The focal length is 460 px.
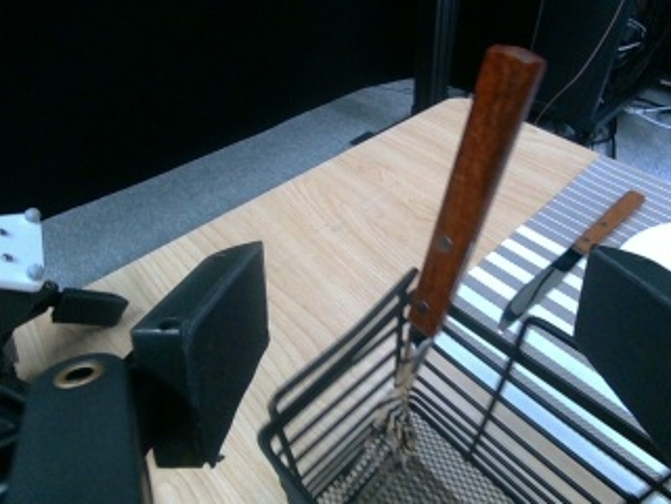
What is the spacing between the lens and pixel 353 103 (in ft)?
6.00

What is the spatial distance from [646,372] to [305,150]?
1584 mm

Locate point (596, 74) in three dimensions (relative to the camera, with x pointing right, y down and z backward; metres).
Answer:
(0.799, -0.543, -1.319)

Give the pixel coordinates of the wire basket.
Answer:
(353,442)

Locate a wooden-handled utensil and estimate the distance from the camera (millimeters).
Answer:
[472, 177], 134 millimeters

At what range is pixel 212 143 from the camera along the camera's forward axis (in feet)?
4.19

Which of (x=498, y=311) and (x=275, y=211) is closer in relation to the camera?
(x=498, y=311)

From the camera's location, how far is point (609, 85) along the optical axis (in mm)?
1493

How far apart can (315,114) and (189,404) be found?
5.910 ft

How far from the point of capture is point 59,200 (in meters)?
1.12

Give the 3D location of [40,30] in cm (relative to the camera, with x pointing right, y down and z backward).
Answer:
(-55.8, -42.3, -91.8)

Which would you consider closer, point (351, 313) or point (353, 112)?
point (351, 313)

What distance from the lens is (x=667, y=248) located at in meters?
0.33

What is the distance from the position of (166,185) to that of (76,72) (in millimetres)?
544

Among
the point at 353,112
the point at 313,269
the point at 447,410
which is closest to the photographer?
the point at 447,410

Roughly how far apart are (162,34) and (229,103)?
236mm

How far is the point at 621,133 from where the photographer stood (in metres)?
1.58

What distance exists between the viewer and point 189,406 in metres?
0.07

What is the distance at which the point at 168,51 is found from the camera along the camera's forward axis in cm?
107.0
